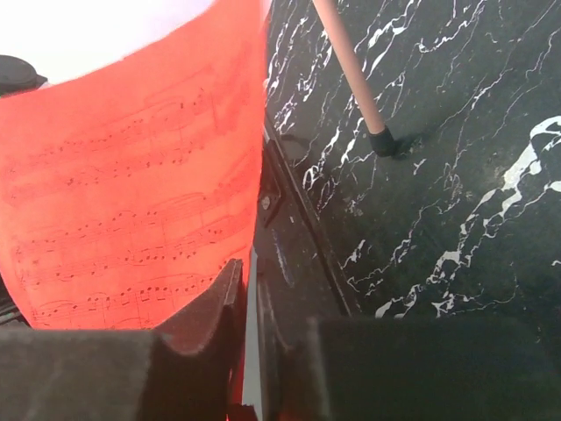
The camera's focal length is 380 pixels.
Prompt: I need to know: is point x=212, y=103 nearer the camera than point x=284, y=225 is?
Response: Yep

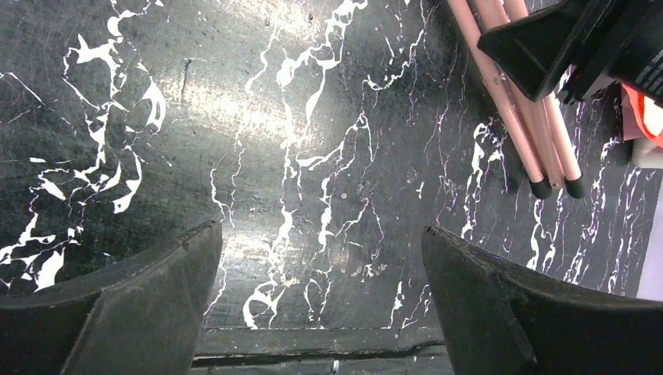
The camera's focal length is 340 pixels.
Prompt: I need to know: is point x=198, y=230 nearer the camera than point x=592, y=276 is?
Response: Yep

